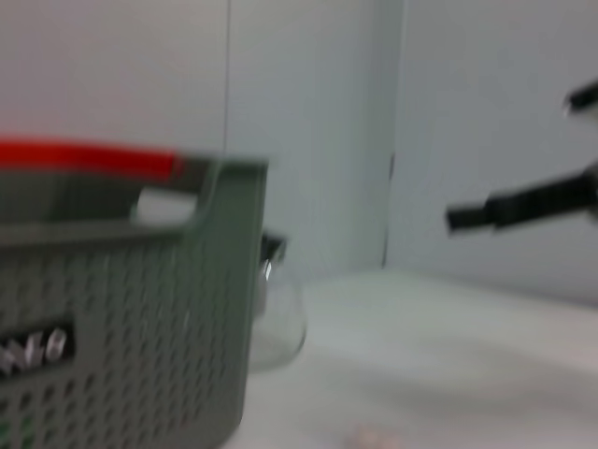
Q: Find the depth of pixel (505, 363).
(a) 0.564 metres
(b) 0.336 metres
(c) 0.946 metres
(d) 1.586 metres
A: (a) 0.564 metres
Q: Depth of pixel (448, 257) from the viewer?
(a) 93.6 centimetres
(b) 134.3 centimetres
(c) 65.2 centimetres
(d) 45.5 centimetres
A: (a) 93.6 centimetres
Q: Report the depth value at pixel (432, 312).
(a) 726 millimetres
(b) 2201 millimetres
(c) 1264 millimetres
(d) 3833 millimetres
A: (a) 726 millimetres
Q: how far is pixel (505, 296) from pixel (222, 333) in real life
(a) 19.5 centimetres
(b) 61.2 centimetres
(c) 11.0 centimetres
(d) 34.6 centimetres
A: (b) 61.2 centimetres
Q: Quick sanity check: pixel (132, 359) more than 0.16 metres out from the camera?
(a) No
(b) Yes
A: (b) Yes
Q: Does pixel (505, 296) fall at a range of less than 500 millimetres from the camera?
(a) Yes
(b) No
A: (b) No
